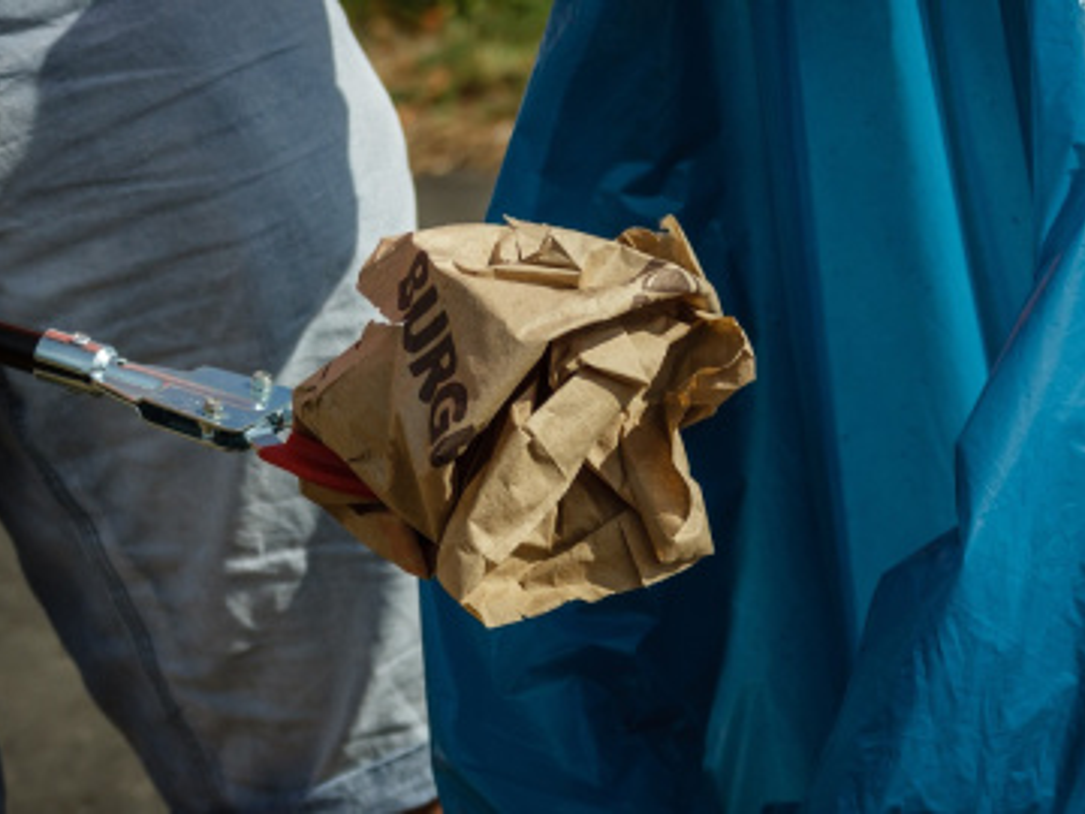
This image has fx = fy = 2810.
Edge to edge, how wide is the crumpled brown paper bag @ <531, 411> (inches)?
6.7 inches.

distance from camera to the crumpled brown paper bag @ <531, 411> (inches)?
40.2 inches.

